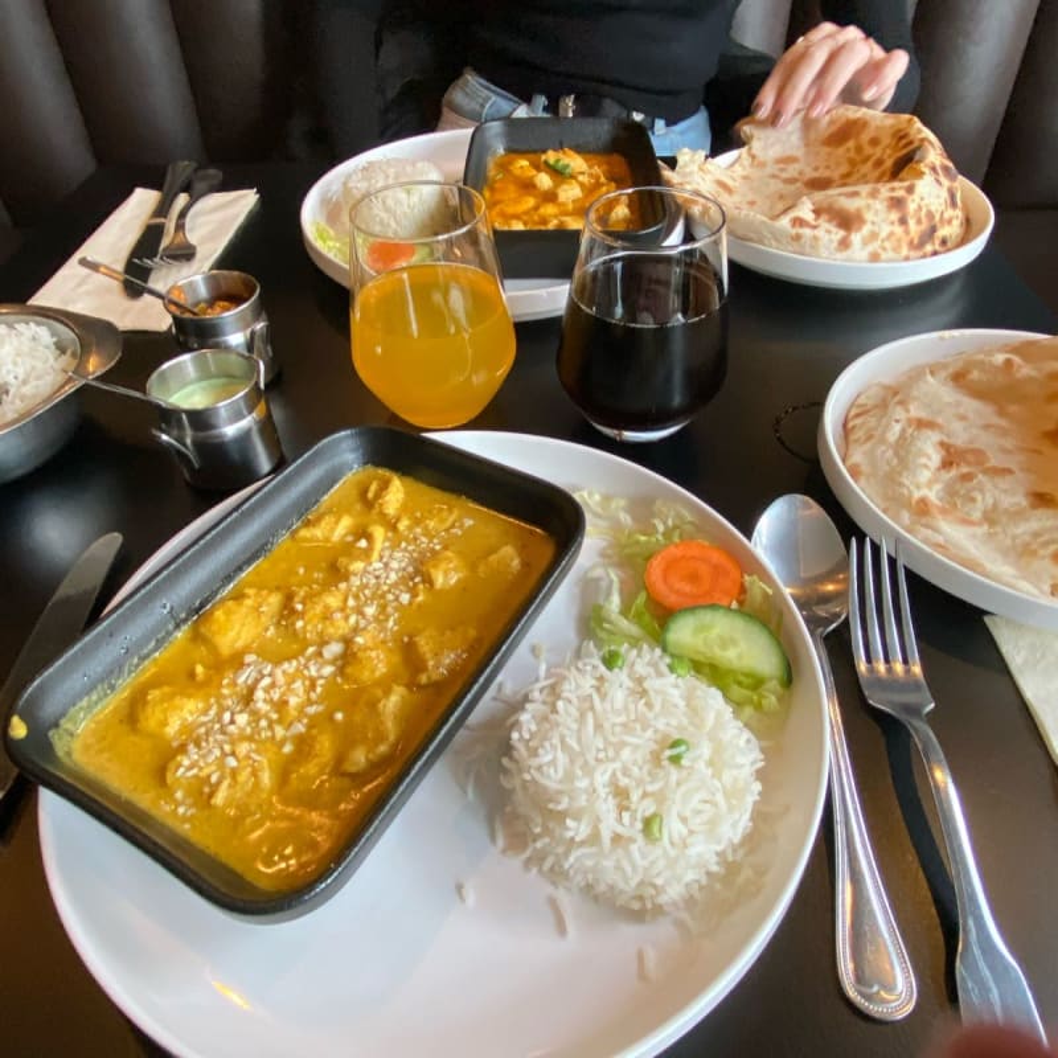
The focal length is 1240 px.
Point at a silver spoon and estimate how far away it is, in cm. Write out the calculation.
Pixel: (856, 864)
Edges: (792, 495), (884, 1018)
Span in pixels = √((884 - 792)² + (1018 - 495)²) = 531 px
Actual span ≈ 16.9 cm
Depth = focal length · actual span / span in pixels = 1240 · 16.9 / 531 = 39.5 cm
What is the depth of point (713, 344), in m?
0.50
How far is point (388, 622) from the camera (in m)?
0.44
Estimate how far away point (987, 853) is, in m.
0.39
